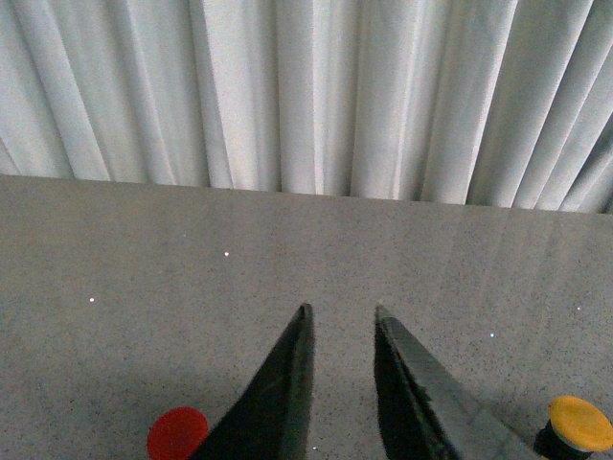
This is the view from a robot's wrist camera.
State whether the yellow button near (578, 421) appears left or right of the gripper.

Right.

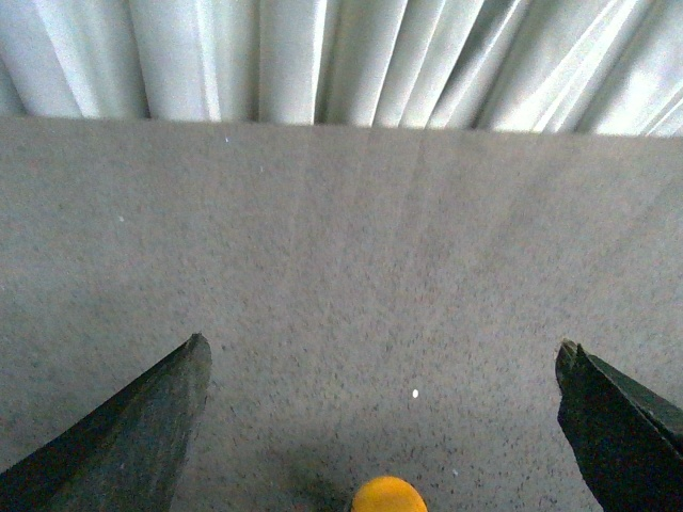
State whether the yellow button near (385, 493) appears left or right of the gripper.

Right.

